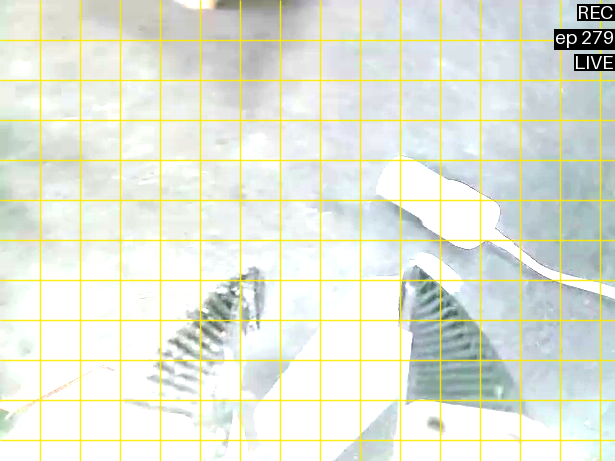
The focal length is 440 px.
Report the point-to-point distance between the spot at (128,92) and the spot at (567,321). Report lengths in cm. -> 22.3 cm
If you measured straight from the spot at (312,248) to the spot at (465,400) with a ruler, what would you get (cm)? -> 11.6 cm
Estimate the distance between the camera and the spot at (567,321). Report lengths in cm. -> 21.3 cm
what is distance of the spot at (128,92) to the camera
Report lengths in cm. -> 16.9 cm
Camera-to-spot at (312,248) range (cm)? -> 19.4 cm
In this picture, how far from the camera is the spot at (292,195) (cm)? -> 18.6 cm
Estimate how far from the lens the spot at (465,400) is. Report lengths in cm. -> 8.4 cm
